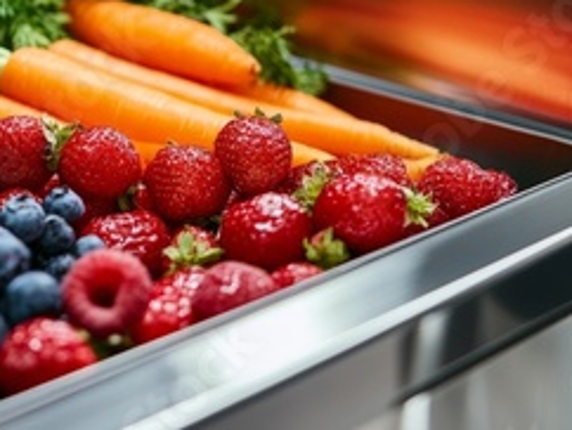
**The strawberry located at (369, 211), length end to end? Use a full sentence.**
From one end to the other, the strawberry located at (369, 211) is roughly 0.037 m.

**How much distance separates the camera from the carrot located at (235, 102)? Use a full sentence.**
Seen from the camera, the carrot located at (235, 102) lies at a depth of 0.735 m.

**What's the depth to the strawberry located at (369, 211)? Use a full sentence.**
In this image, the depth of the strawberry located at (369, 211) is roughly 0.568 m.

